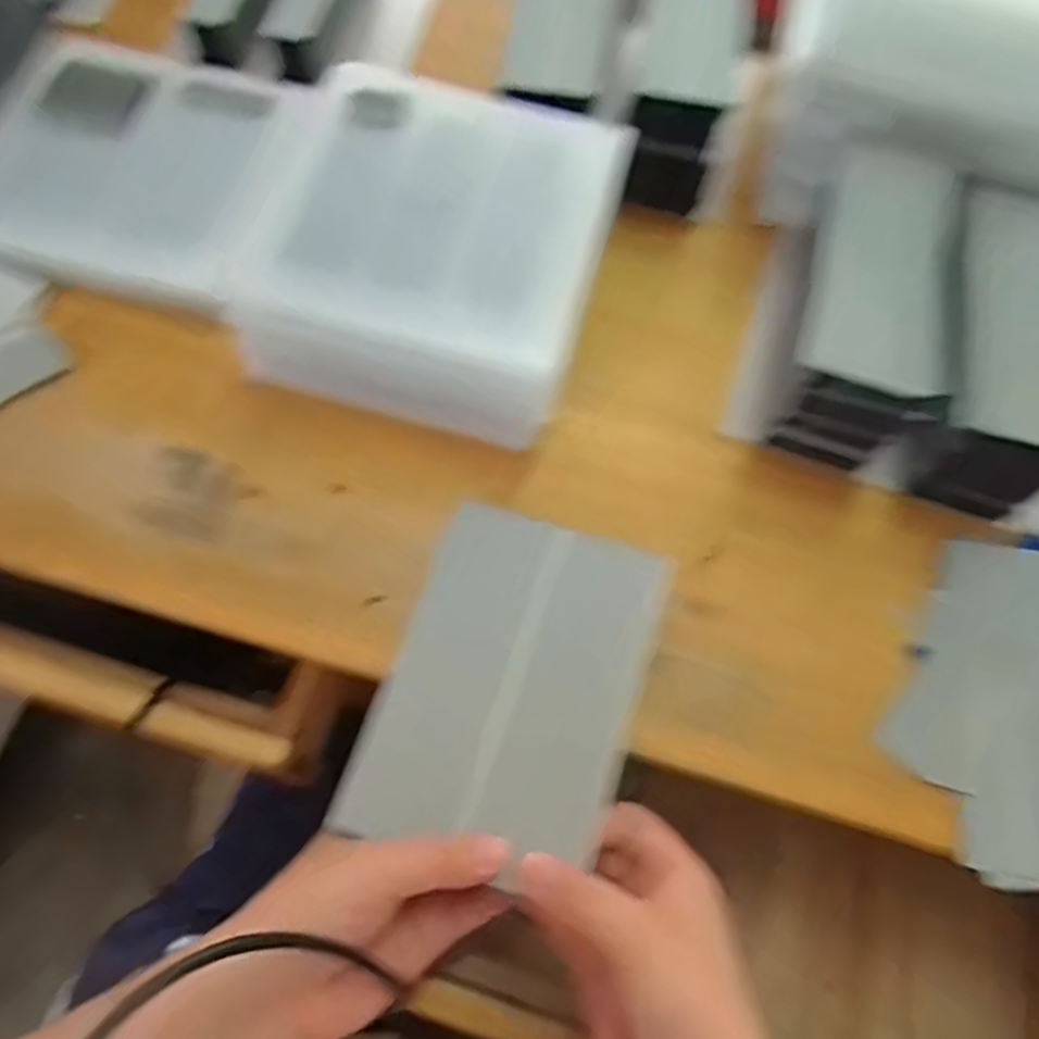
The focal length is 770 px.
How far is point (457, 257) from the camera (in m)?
0.359
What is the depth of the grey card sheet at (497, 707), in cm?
33.5
